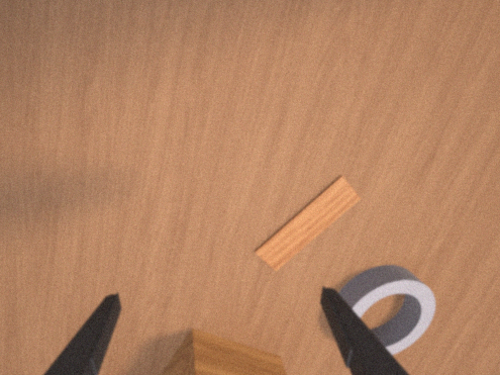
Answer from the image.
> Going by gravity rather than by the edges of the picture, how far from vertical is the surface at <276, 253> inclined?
about 90°
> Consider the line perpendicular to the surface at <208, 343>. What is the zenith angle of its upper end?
about 90°
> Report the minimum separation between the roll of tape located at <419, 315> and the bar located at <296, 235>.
about 78 millimeters
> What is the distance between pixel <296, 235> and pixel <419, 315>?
about 180 millimeters
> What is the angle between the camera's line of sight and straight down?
about 28°
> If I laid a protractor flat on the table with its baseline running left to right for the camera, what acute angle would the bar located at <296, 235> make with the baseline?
about 41°
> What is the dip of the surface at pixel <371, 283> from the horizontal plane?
about 89°
